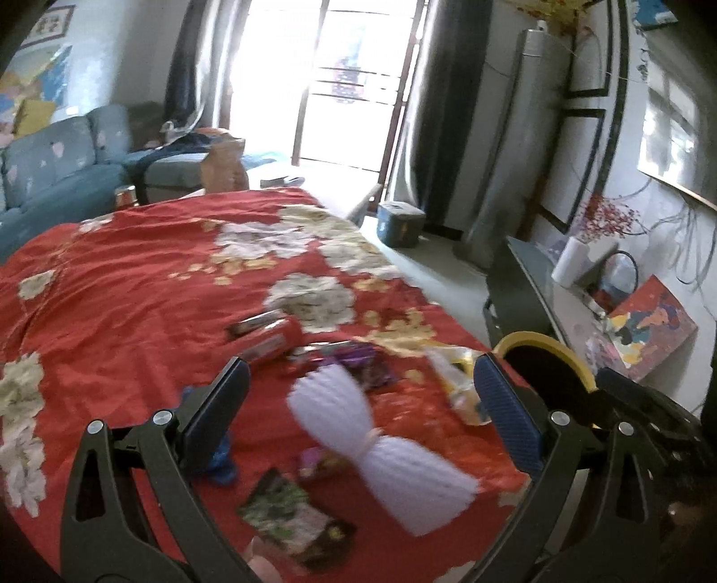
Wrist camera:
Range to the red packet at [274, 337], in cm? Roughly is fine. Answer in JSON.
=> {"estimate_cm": 25}
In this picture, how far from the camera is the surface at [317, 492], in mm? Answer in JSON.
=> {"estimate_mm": 155}
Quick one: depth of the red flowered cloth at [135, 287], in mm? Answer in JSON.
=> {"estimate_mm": 271}
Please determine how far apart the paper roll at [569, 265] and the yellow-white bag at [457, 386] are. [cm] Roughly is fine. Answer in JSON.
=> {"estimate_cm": 96}
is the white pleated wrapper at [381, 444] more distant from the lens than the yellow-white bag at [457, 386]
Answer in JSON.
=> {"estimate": false}
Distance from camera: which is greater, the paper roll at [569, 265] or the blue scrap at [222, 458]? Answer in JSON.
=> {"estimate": "paper roll"}
